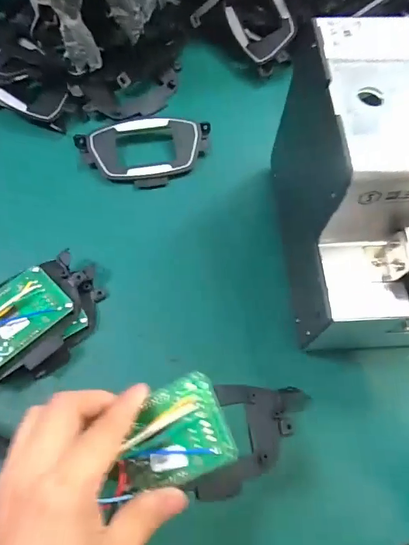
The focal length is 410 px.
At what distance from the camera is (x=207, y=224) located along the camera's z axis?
1.181ft

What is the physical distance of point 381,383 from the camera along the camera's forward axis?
30.7 cm

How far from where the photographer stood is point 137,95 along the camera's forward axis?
41.6 centimetres

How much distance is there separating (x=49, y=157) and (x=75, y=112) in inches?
2.15

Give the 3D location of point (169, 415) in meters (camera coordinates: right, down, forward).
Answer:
(-0.019, 0.080, 0.226)

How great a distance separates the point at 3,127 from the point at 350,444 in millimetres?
413

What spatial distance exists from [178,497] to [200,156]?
0.281 m

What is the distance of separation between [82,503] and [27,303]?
16.5cm

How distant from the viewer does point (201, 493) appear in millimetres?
266

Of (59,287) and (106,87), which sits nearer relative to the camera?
(59,287)

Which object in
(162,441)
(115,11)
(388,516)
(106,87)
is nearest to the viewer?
(162,441)

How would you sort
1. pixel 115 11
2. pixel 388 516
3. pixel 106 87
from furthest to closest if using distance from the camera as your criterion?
1. pixel 106 87
2. pixel 115 11
3. pixel 388 516

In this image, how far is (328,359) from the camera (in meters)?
0.314

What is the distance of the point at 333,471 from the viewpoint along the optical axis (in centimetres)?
29.2

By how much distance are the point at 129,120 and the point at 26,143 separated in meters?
0.099

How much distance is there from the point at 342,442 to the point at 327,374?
4.9cm

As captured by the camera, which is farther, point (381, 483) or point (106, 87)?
point (106, 87)

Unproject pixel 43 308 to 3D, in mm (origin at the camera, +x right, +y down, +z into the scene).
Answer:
(-118, 26, 299)

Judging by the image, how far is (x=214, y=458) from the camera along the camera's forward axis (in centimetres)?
21.7

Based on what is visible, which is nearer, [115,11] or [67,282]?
[67,282]

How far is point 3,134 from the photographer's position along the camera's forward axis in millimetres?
388

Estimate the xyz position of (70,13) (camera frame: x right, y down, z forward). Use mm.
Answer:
(-112, -218, 341)

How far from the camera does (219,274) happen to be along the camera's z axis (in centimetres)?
34.8
